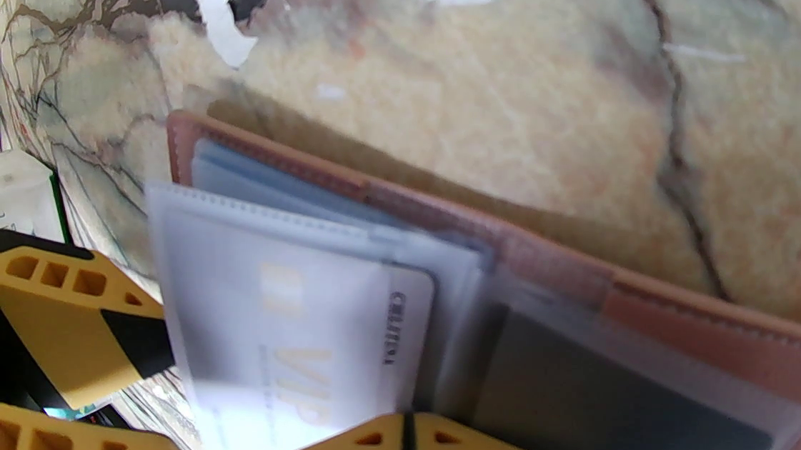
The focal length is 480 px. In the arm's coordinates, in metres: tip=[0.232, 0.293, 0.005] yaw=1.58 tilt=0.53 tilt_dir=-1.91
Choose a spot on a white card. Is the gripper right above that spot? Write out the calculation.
White card: pixel (315, 351)
Going straight down, the gripper lands at: (433, 382)
Offset right in the image ≈ -0.018 m
Offset up in the image ≈ 0.013 m
Image right, in the arm's axes = (cos(yaw), sin(yaw)) = (cos(1.58), sin(1.58)) = (-0.009, 1.000)
Image up, in the arm's axes = (-sin(yaw), cos(yaw)) = (-1.000, -0.009)
Move = offset right × image right + offset up × image up = -0.018 × (-0.009, 1.000) + 0.013 × (-1.000, -0.009) = (-0.013, -0.018) m
New position = tip + move = (0.232, 0.293) + (-0.013, -0.018) = (0.219, 0.275) m
Length of the move = √((-0.013)² + (-0.018)²) = 0.022 m
Lined up (within 0.02 m)? 0.022 ≥ 0.02, so no
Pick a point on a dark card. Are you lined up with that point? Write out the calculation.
Dark card: pixel (629, 416)
Going straight down, the gripper lands at: (433, 382)
Offset right in the image ≈ 0.040 m
Offset up in the image ≈ 0.017 m, ignoring height (the point only appears below the landing spot because of the viewpoint)
Image right, in the arm's axes = (cos(yaw), sin(yaw)) = (cos(1.58), sin(1.58)) = (-0.009, 1.000)
Image up, in the arm's axes = (-sin(yaw), cos(yaw)) = (-1.000, -0.009)
Move = offset right × image right + offset up × image up = 0.040 × (-0.009, 1.000) + 0.017 × (-1.000, -0.009) = (-0.017, 0.040) m
New position = tip + move = (0.232, 0.293) + (-0.017, 0.040) = (0.215, 0.333) m
Length of the move = √((-0.017)² + 0.040²) = 0.043 m
Lined up (within 0.02 m)? 0.043 ≥ 0.02, so no
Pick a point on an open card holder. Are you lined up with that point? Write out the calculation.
Open card holder: pixel (714, 328)
Going straight down, the gripper lands at: (433, 382)
Offset right in the image ≈ 0.049 m
Offset up in the image ≈ 0.033 m
Image right, in the arm's axes = (cos(yaw), sin(yaw)) = (cos(1.58), sin(1.58)) = (-0.009, 1.000)
Image up, in the arm's axes = (-sin(yaw), cos(yaw)) = (-1.000, -0.009)
Move = offset right × image right + offset up × image up = 0.049 × (-0.009, 1.000) + 0.033 × (-1.000, -0.009) = (-0.033, 0.049) m
New position = tip + move = (0.232, 0.293) + (-0.033, 0.049) = (0.199, 0.342) m
Length of the move = √((-0.033)² + 0.049²) = 0.059 m
Lined up (within 0.02 m)? 0.059 ≥ 0.02, so no
